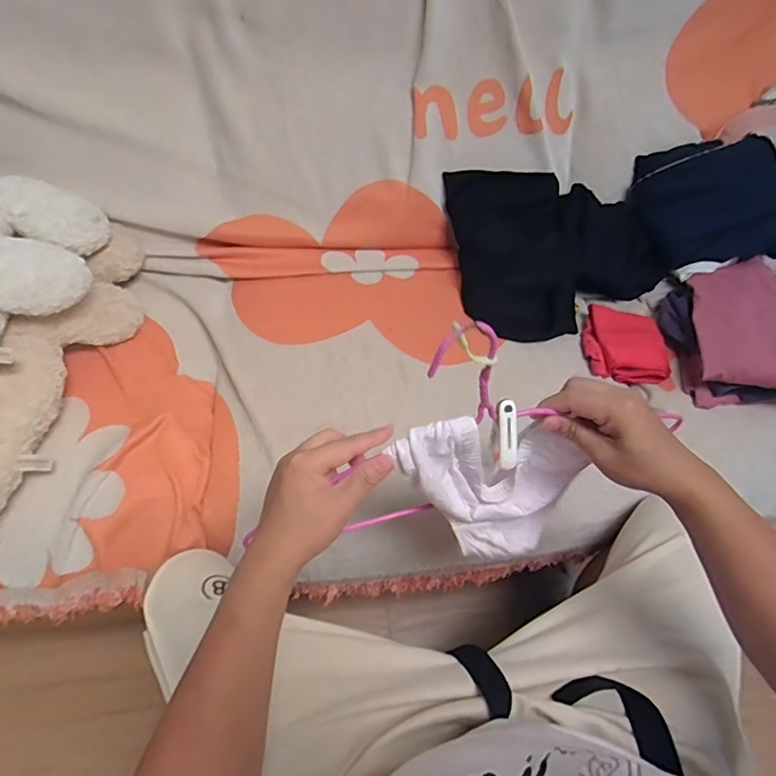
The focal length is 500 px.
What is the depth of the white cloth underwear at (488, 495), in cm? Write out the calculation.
Edge pixels: (393, 462), (590, 462)
Physical size ≈ 18.9 cm
Size in pixels = 590 - 393 = 197 px
Depth = focal length · physical size / size in pixels = 500 · 18.9 / 197 = 48.0 cm
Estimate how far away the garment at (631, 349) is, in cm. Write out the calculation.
Edge pixels: (581, 346), (667, 347)
Physical size ≈ 13.6 cm
Size in pixels = √((667 - 581)² + (347 - 346)²) = 86 px
Depth = focal length · physical size / size in pixels = 500 · 13.6 / 86 = 79.1 cm
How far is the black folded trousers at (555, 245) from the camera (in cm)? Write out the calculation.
Edge pixels: (458, 270), (670, 271)
Physical size ≈ 36.5 cm
Size in pixels = √((670 - 458)² + (271 - 270)²) = 212 px
Depth = focal length · physical size / size in pixels = 500 · 36.5 / 212 = 86.1 cm
